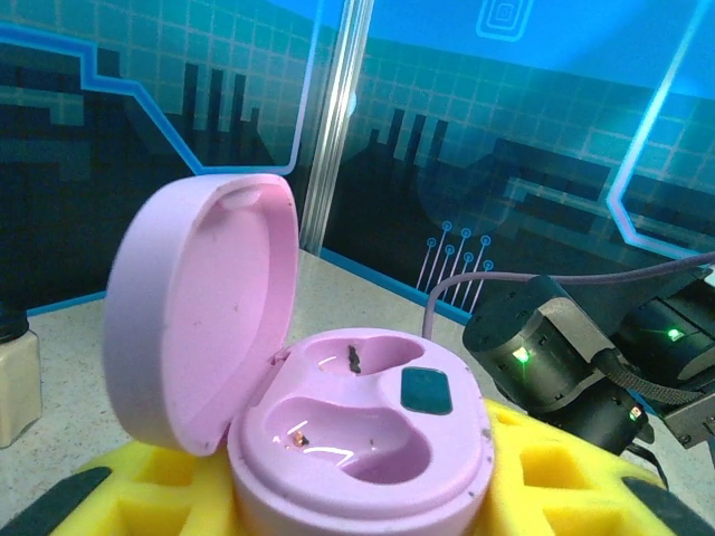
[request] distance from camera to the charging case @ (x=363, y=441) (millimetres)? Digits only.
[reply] 67
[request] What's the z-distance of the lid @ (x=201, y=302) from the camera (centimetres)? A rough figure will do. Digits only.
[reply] 7
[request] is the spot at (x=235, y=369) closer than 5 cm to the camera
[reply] No.
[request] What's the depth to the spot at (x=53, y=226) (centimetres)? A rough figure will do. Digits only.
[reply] 51
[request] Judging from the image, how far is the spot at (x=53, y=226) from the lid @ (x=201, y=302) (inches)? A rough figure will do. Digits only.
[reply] 22
